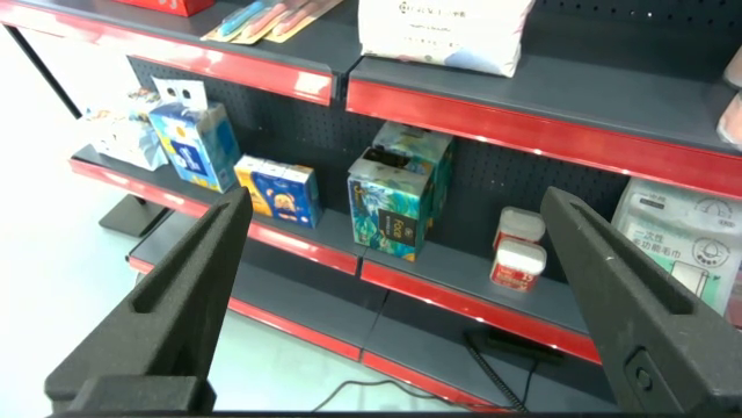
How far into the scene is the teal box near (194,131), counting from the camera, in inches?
Roughly 28.9 in.
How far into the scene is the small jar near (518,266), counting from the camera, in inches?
Roughly 26.0 in.
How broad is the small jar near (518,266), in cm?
7.8 cm, roughly.
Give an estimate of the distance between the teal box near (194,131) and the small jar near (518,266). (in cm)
Approximately 64.7 cm.
